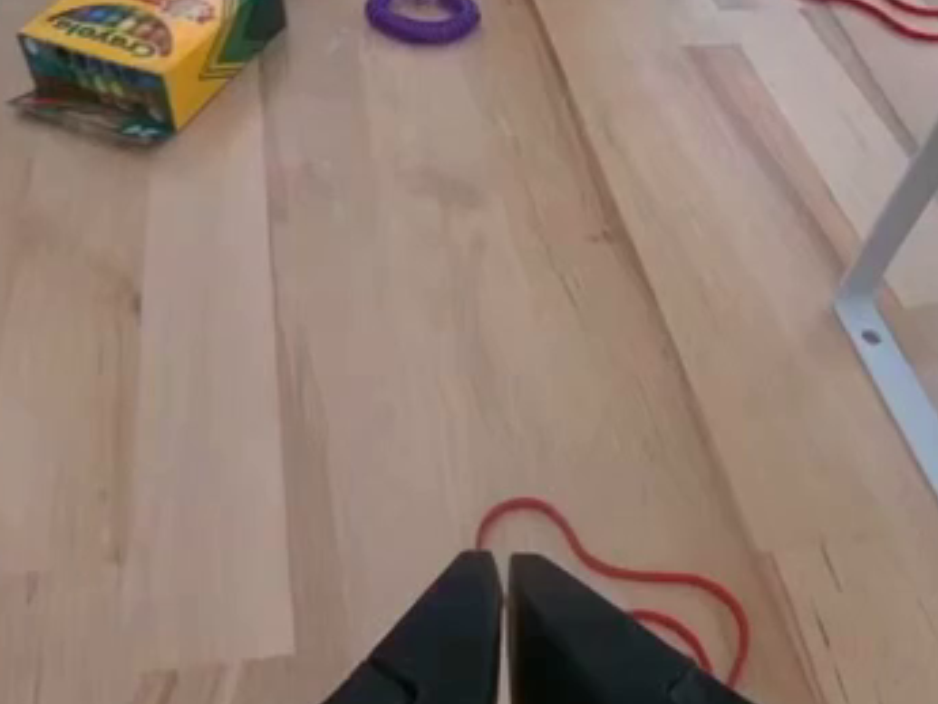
Q: Could you estimate how far the yellow-and-green crayon box is from the fingertips of the gripper (millimetres)? Tell me briefly.
A: About 341 mm straight-line.
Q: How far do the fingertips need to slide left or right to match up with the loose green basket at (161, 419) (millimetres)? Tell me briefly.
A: There isn't a loose green basket in this view.
